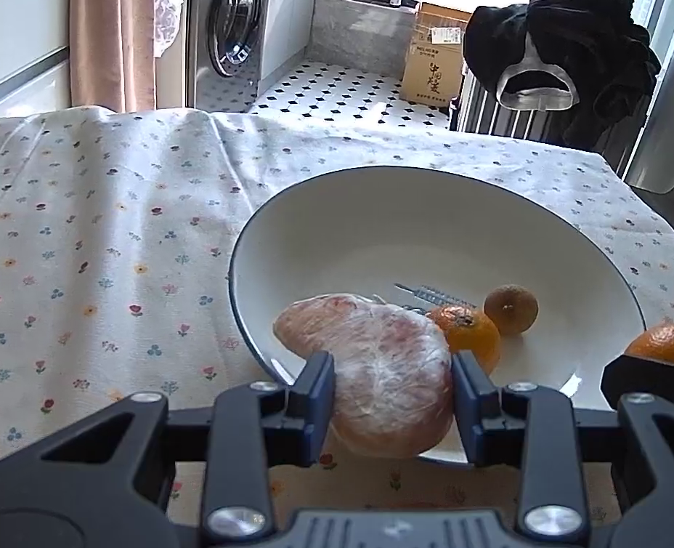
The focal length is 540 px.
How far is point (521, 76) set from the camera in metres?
1.079

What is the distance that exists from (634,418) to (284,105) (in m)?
2.281

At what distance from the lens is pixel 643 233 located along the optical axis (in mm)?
384

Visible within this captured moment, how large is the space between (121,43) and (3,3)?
33.2cm

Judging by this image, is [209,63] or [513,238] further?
[209,63]

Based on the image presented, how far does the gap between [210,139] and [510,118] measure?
0.946 m

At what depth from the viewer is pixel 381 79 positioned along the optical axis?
8.553 feet

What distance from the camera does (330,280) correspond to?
0.951ft

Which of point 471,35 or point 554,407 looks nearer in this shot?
point 554,407

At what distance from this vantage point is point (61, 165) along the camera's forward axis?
36.2 centimetres

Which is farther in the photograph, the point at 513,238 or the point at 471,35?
the point at 471,35

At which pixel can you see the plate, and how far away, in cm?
(439, 216), 32.4 cm

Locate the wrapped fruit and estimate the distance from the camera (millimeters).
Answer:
[380,379], 132 millimeters

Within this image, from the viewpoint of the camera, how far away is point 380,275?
0.300m

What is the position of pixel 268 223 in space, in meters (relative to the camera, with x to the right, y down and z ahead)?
(-0.035, -0.026, 0.276)

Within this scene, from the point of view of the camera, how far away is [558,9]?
0.994m

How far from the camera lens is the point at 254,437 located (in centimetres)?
8.4

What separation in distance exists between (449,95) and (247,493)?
2.454 meters

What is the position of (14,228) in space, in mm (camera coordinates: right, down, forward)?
(-206, -25, 299)
